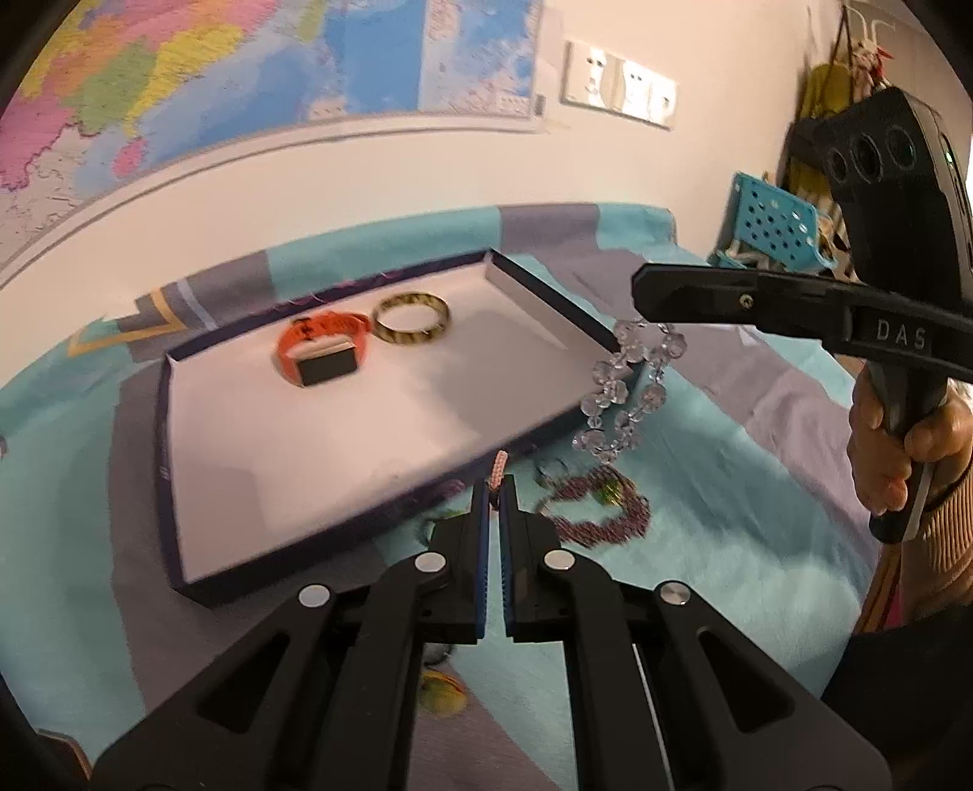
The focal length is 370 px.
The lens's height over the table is 173 mm.
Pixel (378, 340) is 0 mm above the table.
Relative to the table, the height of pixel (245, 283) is 21 mm.
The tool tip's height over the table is 55 mm.
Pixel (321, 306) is 16 mm above the table.
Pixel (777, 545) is 0 mm above the table.
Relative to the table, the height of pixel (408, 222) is 35 mm.
